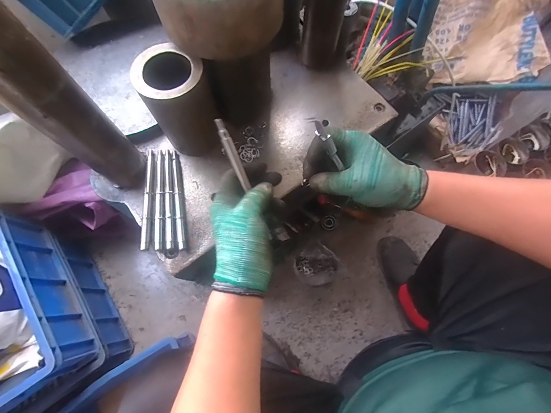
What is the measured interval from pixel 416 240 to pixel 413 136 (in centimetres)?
36.5

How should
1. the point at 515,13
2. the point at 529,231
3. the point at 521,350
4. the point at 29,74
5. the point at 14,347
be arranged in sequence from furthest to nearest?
the point at 515,13
the point at 14,347
the point at 521,350
the point at 529,231
the point at 29,74

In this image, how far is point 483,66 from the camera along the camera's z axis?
820 mm

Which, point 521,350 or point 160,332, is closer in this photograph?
point 521,350

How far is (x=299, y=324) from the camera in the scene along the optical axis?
758 millimetres

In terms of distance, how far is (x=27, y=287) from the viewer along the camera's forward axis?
1.761ft

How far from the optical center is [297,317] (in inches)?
29.98

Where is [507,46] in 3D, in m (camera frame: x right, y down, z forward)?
(0.675, -0.465, 0.780)

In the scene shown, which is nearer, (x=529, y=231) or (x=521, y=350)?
(x=529, y=231)

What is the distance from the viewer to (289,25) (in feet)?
1.621

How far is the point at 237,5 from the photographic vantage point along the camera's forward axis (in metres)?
0.262

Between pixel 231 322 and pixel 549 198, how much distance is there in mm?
348

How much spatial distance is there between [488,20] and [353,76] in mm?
657

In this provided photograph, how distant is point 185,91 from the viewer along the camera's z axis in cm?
32.1

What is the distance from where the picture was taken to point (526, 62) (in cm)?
75.7

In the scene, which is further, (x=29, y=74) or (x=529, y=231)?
(x=529, y=231)

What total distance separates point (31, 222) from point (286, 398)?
0.722 metres

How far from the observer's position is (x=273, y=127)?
462mm

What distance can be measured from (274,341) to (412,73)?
29.52 inches

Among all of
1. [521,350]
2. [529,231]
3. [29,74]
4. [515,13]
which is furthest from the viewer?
[515,13]

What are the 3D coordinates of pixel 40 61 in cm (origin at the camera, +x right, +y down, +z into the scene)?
(-20.8, -12.9, 23.8)

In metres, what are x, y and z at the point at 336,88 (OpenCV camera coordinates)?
(0.112, -0.216, 0.494)

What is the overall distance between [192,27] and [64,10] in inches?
13.63
